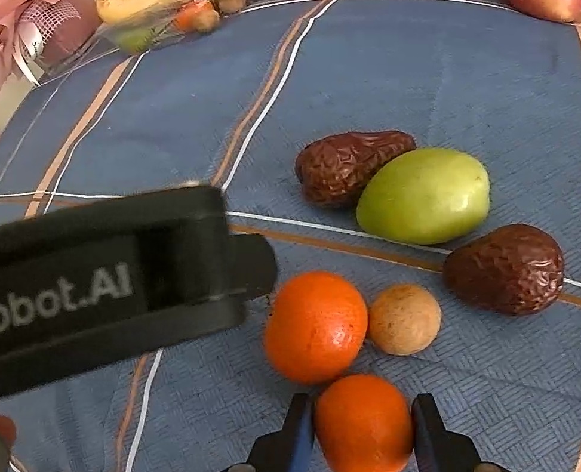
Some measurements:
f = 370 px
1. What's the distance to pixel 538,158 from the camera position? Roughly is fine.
Pixel 538,158 sits about 0.14 meters away.
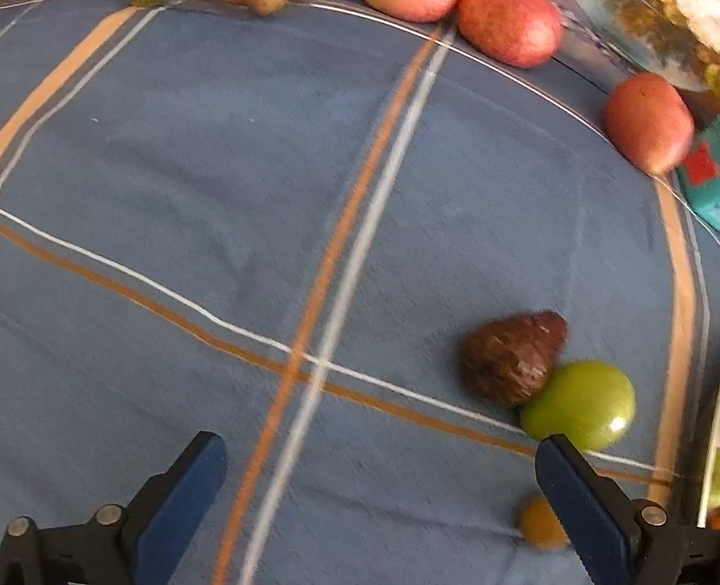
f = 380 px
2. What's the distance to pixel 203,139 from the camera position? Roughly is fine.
Pixel 203,139 sits about 0.15 meters away.
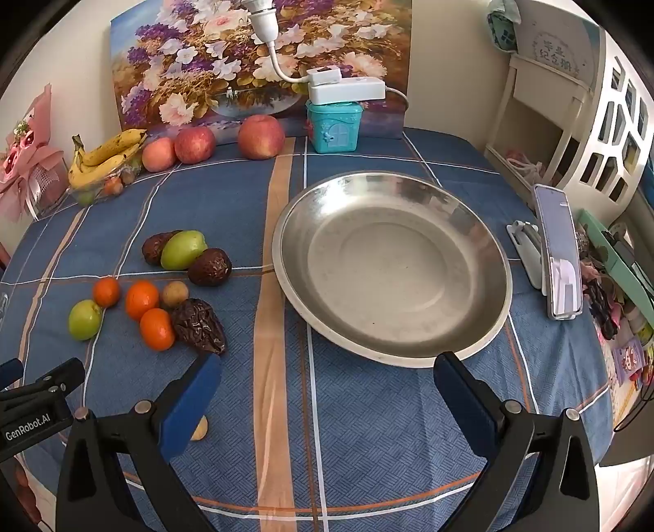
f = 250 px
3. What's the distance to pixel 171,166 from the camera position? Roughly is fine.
Pixel 171,166 sits about 0.35 meters away.
